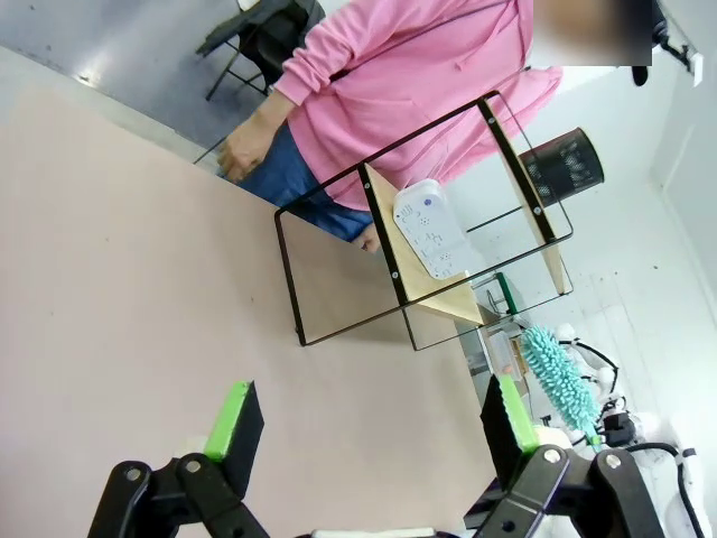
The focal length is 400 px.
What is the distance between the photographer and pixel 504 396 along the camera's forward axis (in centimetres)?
12.1

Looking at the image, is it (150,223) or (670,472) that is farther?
(670,472)

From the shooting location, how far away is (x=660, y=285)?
3219 millimetres

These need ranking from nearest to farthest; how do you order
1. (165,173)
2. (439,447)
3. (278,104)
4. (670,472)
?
(165,173), (278,104), (439,447), (670,472)

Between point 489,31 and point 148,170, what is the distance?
0.558 m

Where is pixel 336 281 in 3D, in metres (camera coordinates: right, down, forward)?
(-0.051, -0.013, 0.690)

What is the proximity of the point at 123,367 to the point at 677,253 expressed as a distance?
4.367 metres

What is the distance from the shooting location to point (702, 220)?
2.769 meters

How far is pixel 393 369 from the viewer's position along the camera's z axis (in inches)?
29.46

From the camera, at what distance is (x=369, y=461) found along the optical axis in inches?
21.07

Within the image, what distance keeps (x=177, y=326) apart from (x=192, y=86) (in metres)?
1.648

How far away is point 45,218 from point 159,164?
0.599 feet

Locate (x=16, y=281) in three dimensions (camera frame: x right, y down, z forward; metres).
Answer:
(-0.258, -0.006, 0.219)

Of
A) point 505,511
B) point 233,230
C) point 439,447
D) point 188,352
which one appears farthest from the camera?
point 439,447

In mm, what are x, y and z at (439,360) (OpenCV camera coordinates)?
(187, 181, 1014)

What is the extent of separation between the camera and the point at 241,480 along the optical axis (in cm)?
10.4

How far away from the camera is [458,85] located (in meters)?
0.623

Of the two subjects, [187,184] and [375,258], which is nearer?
[187,184]

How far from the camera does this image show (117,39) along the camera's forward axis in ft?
3.870

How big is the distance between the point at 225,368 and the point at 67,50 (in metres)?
1.389

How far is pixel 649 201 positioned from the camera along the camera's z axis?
133.72 inches

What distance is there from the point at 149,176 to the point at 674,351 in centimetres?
418.0

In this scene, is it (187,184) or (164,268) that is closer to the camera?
(164,268)
